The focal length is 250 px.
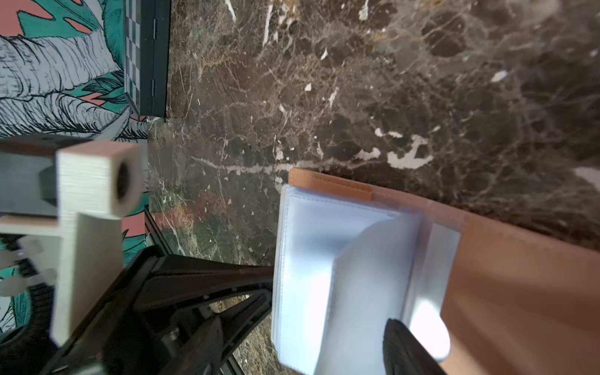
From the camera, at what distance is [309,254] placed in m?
0.123

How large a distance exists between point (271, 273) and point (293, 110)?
10.2 cm

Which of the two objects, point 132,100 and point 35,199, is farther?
point 132,100

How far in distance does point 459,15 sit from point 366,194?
8.0cm

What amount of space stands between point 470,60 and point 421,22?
0.027 meters

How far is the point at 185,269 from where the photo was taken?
0.148 m

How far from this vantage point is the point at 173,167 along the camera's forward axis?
39.9 cm

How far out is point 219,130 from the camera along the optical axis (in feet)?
0.867

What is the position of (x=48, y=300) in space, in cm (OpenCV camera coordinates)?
(-12.7, 5.3, 12.5)

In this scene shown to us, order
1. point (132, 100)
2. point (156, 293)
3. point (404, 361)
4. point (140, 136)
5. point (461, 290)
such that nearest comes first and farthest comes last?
point (404, 361) → point (461, 290) → point (156, 293) → point (132, 100) → point (140, 136)

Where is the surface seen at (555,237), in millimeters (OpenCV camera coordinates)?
(85, 15, 82)

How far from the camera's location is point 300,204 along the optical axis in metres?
0.120

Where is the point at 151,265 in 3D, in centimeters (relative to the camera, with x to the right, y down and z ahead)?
(-9.3, 4.6, 15.5)

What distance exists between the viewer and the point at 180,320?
5.32 inches

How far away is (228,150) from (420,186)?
0.190 m

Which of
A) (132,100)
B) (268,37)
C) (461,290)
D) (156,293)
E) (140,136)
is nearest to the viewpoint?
(461,290)

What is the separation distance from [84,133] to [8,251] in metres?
0.491

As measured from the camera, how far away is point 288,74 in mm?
175

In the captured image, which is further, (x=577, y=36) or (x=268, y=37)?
(x=268, y=37)

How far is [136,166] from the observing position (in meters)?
0.126

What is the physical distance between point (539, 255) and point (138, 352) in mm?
170

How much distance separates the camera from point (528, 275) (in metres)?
0.085

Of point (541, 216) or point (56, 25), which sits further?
point (56, 25)
